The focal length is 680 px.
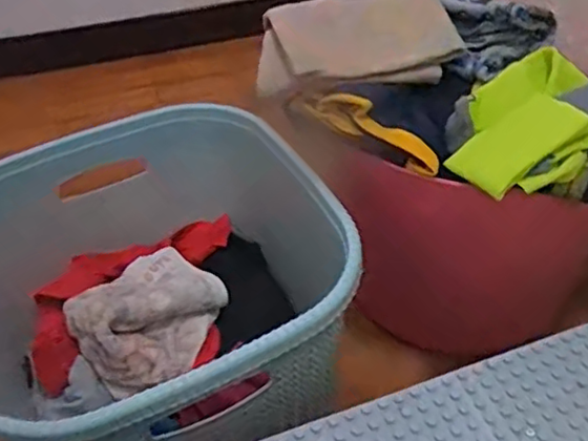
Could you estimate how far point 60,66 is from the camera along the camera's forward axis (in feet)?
5.422

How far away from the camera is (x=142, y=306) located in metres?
0.792

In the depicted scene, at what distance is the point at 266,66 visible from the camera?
0.866 metres

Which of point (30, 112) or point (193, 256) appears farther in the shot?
point (30, 112)

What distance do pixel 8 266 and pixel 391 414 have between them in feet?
1.598

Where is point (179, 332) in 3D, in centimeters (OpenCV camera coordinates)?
(-14.1, 13.8, 83.4)

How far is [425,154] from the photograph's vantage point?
0.770 metres

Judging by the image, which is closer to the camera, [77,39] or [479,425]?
[479,425]

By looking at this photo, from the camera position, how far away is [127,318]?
2.582 feet

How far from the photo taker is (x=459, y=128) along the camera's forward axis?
768 mm

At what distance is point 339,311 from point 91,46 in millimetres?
1220

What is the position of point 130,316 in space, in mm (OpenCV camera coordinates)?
(-190, 112, 788)

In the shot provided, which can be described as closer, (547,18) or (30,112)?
(547,18)

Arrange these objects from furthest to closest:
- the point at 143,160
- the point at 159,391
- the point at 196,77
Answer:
the point at 196,77, the point at 143,160, the point at 159,391

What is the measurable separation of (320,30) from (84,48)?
3.010 feet

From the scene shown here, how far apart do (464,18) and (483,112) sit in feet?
0.531

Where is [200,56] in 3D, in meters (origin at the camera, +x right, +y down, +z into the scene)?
(-0.241, -0.422, 1.737)

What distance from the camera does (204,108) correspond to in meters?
0.864

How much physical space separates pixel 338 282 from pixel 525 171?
0.753ft

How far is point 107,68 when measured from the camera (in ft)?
5.513

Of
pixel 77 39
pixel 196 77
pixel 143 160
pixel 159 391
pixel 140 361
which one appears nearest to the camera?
pixel 159 391

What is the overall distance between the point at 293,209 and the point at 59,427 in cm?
50.8

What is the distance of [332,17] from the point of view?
893 mm
